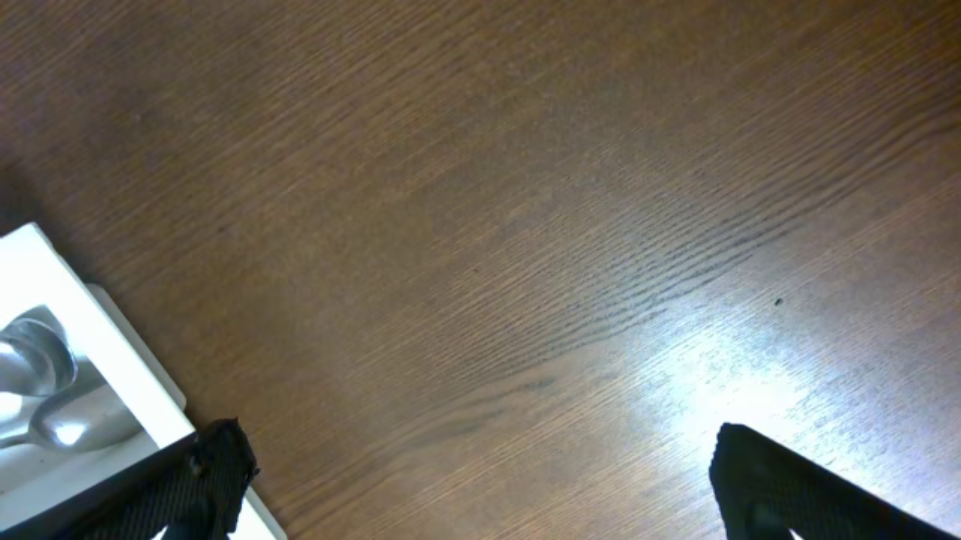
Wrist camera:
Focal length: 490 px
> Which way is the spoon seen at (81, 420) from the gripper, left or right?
left
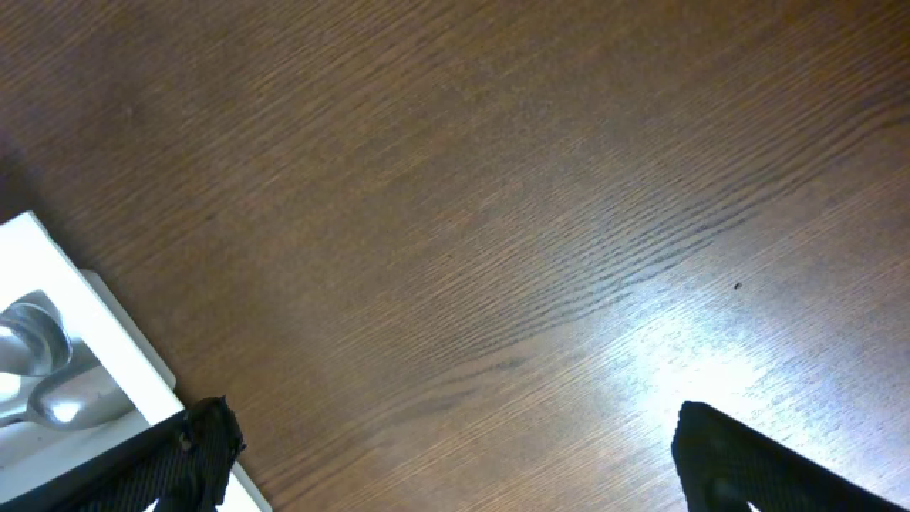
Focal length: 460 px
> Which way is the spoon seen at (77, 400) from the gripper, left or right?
left
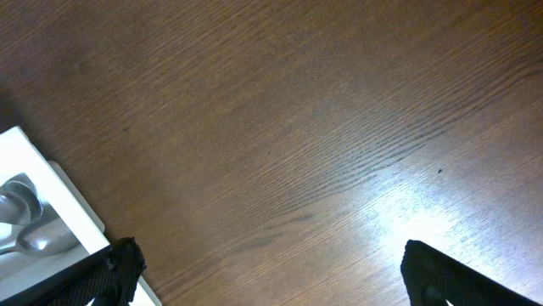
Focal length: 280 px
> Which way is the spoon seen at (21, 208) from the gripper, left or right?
left
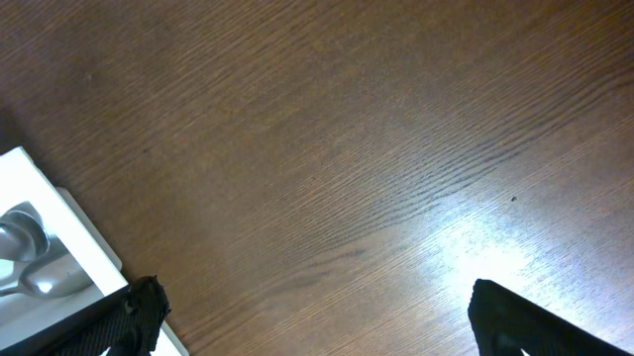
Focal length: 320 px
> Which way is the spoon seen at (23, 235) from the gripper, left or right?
left
